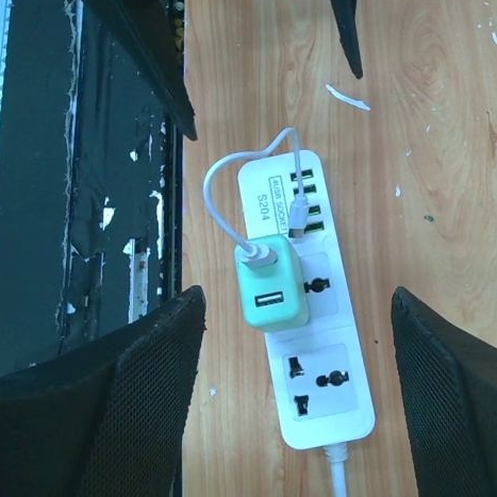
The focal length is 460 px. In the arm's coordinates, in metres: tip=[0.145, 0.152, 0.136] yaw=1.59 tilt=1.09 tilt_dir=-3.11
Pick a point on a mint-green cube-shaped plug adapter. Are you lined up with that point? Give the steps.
Mint-green cube-shaped plug adapter: at (270, 284)
Spot straight below the gripper: (306, 311)
Error right in the picture ≈ -0.015 m
Error up in the picture ≈ 0.011 m
Picture right, in the arm's axes = (cos(yaw), sin(yaw)) = (cos(1.59), sin(1.59)) = (-0.019, 1.000)
Picture up, in the arm's axes = (-sin(yaw), cos(yaw)) = (-1.000, -0.019)
Move = error right × picture right + error up × picture up = -0.015 × (-0.019, 1.000) + 0.011 × (-1.000, -0.019) = (-0.011, -0.015) m
Goal = tip + move = (0.145, 0.152) + (-0.011, -0.015) = (0.134, 0.137) m
Distance to move = √((-0.011)² + (-0.015)²) = 0.019 m
Lined up (within 0.02 m)? 0.019 < 0.02, so yes
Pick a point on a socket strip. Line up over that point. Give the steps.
Socket strip: at (327, 414)
Spot straight below the gripper: (306, 311)
Error right in the picture ≈ 0.009 m
Error up in the picture ≈ -0.049 m
Picture right, in the arm's axes = (cos(yaw), sin(yaw)) = (cos(1.59), sin(1.59)) = (-0.019, 1.000)
Picture up, in the arm's axes = (-sin(yaw), cos(yaw)) = (-1.000, -0.019)
Move = error right × picture right + error up × picture up = 0.009 × (-0.019, 1.000) + (-0.049) × (-1.000, -0.019) = (0.049, 0.010) m
Goal = tip + move = (0.145, 0.152) + (0.049, 0.010) = (0.194, 0.162) m
Distance to move = √(0.049² + 0.010²) = 0.050 m
Lined up already (within 0.02 m)? 0.050 ≥ 0.02, so no
